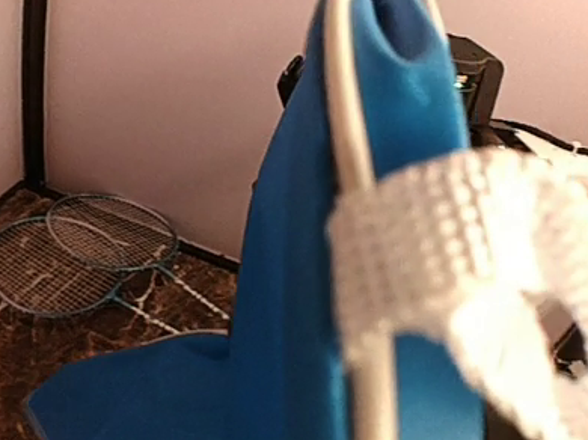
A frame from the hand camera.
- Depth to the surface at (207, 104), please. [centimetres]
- Looks like 75.9 centimetres.
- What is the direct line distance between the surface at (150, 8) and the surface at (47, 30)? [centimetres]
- Best guess: 20.7 centimetres.
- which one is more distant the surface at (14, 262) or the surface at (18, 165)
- The surface at (18, 165), I'd say.
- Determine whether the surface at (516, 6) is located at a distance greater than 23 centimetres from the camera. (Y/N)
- Y
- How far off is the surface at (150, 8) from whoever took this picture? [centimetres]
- 69.7 centimetres.
